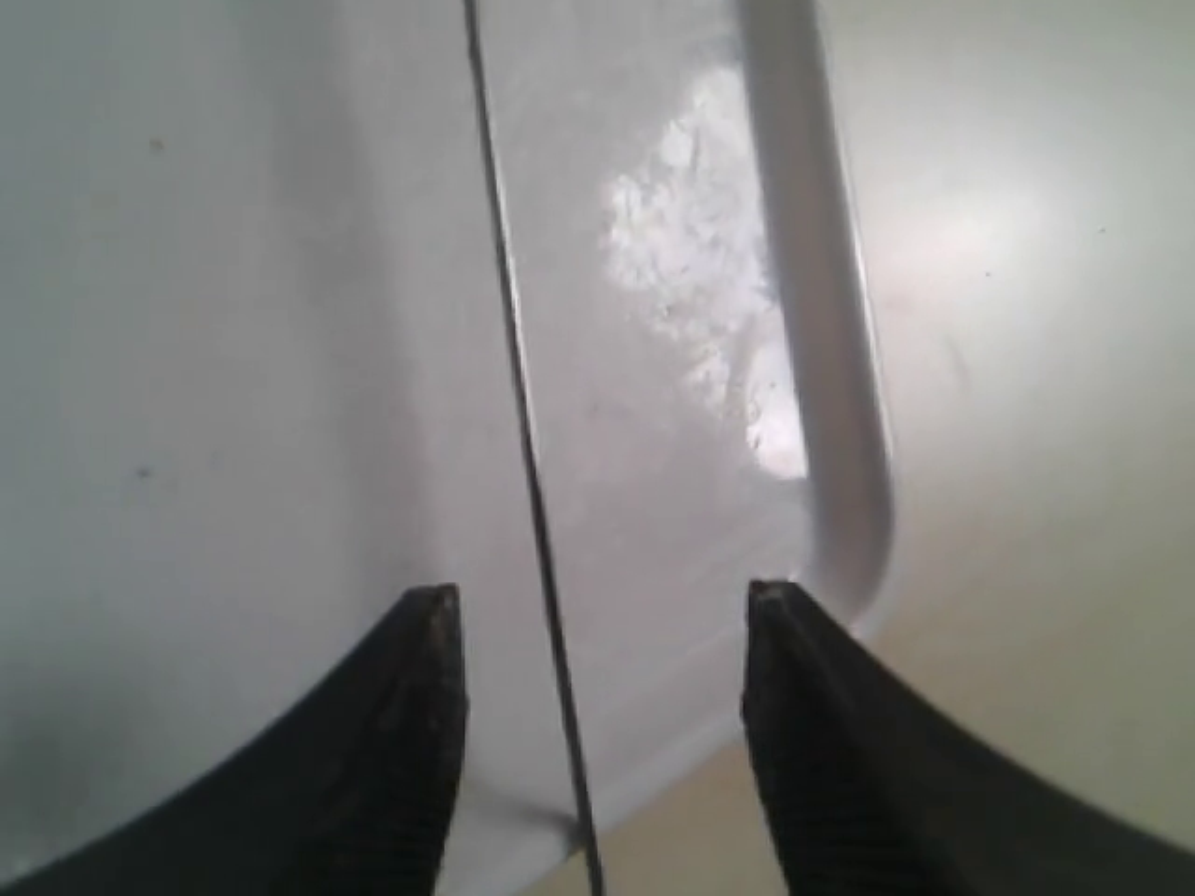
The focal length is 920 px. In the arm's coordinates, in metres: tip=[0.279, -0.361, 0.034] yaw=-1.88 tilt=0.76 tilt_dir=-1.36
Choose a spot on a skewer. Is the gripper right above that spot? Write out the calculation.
Skewer: at (529, 469)
Spot straight below the gripper: (440, 596)
Gap right in the picture ≈ 0.019 m
Gap up in the picture ≈ 0.021 m
Picture right, in the arm's axes = (cos(yaw), sin(yaw)) = (cos(-1.88), sin(-1.88)) = (-0.304, -0.953)
Picture up, in the arm's axes = (-sin(yaw), cos(yaw)) = (0.953, -0.304)
Move = gap right * picture right + gap up * picture up = 0.019 * (-0.304, -0.953) + 0.021 * (0.953, -0.304) = (0.014, -0.024) m
Target = tip + move = (0.279, -0.361) + (0.014, -0.024) = (0.293, -0.385) m
Distance to move = sqrt(0.014^2 + (-0.024)^2) = 0.028 m
Lined up (within 0.02 m)? 0.028 >= 0.02, so no
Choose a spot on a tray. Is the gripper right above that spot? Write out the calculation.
Tray: at (824, 374)
Spot straight below the gripper: (440, 596)
Gap right in the picture ≈ 0.099 m
Gap up in the picture ≈ 0.039 m
Picture right, in the arm's axes = (cos(yaw), sin(yaw)) = (cos(-1.88), sin(-1.88)) = (-0.304, -0.953)
Picture up, in the arm's axes = (-sin(yaw), cos(yaw)) = (0.953, -0.304)
Move = gap right * picture right + gap up * picture up = 0.099 * (-0.304, -0.953) + 0.039 * (0.953, -0.304) = (0.007, -0.106) m
Target = tip + move = (0.279, -0.361) + (0.007, -0.106) = (0.286, -0.467) m
Distance to move = sqrt(0.007^2 + (-0.106)^2) = 0.106 m
Lined up (within 0.02 m)? 0.106 >= 0.02, so no
